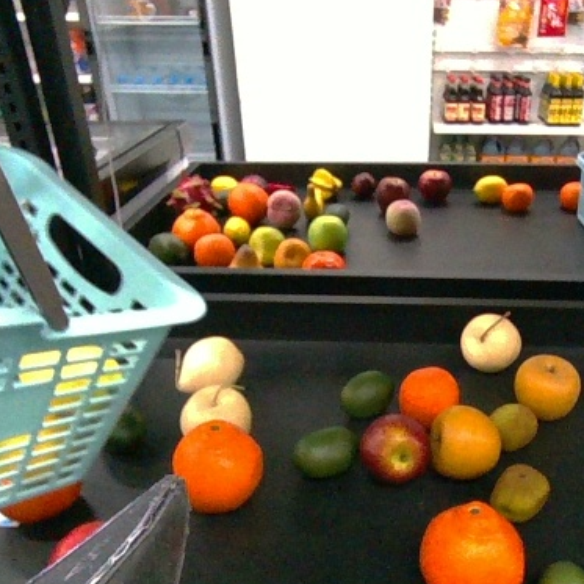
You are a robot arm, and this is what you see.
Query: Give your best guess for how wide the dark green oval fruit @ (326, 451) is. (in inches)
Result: About 2.1 inches.
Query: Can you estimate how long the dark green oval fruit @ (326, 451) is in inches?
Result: About 3.0 inches.
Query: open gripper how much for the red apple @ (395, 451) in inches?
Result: About 3.1 inches.
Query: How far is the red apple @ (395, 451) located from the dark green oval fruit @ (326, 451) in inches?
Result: About 3.2 inches.
